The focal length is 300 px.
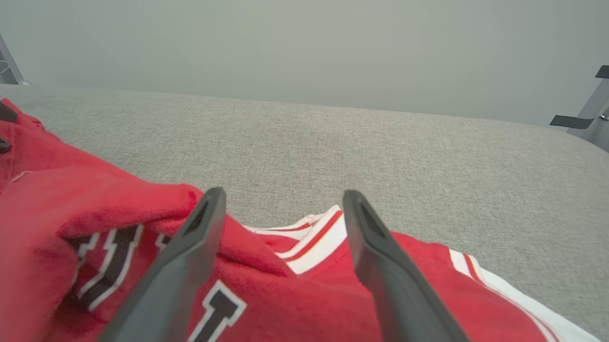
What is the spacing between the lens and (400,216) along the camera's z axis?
0.220 m

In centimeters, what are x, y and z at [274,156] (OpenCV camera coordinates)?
(-2.7, -1.3, 26.4)

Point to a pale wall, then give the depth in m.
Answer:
[274, 27], 0.501 m

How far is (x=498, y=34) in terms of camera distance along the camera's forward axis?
1.556 feet

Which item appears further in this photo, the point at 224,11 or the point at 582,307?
the point at 224,11

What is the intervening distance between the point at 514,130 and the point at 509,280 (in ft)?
0.779

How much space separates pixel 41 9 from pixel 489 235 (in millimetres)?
809

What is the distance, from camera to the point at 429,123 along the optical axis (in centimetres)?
35.3

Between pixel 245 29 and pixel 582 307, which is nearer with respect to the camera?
pixel 582 307

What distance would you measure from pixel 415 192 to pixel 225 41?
1.451ft

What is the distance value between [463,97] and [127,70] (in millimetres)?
657

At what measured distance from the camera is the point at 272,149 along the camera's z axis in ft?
0.899

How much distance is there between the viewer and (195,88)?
589 millimetres

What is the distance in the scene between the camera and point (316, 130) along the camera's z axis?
311 mm

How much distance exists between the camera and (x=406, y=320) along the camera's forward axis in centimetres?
6.6

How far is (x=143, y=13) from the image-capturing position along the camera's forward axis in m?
0.508

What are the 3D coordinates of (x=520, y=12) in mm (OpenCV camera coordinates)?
(314, -232, 452)

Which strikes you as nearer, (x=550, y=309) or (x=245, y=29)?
(x=550, y=309)
